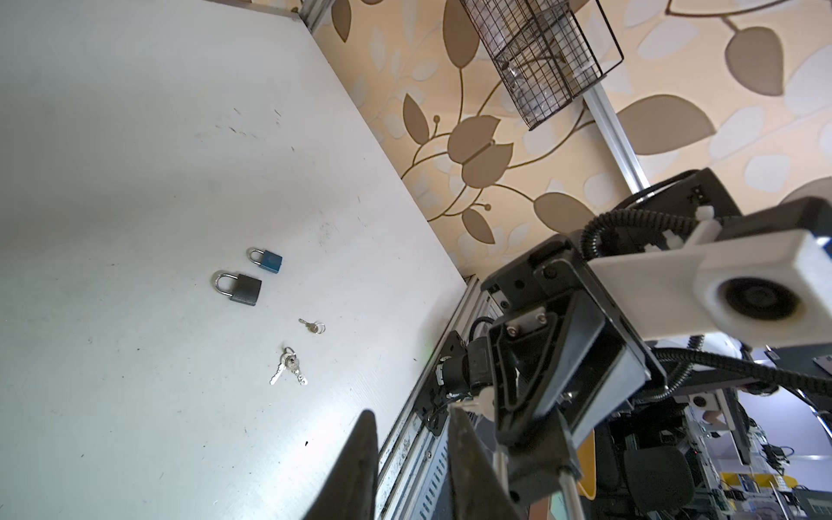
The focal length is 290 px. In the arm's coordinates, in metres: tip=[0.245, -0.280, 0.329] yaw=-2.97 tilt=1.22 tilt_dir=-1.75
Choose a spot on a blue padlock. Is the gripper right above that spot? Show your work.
Blue padlock: pixel (270, 261)
Where the gripper would land: (185, 463)
Offset right in the picture ~ 0.012 m
Offset up in the picture ~ 0.217 m
Picture right, in the arm's axes = (cos(yaw), sin(yaw)) = (cos(-2.97), sin(-2.97)) = (-0.985, -0.171)
Picture up, in the arm's axes = (-sin(yaw), cos(yaw)) = (0.171, -0.985)
Move = offset right * picture right + offset up * picture up = 0.012 * (-0.985, -0.171) + 0.217 * (0.171, -0.985) = (0.025, -0.216) m
Goal = tip + move = (0.245, -0.280) + (0.025, -0.216) = (0.270, -0.496) m
Distance to move = sqrt(0.025**2 + (-0.216)**2) = 0.217 m
Lined up (within 0.02 m)? 0.217 >= 0.02, so no
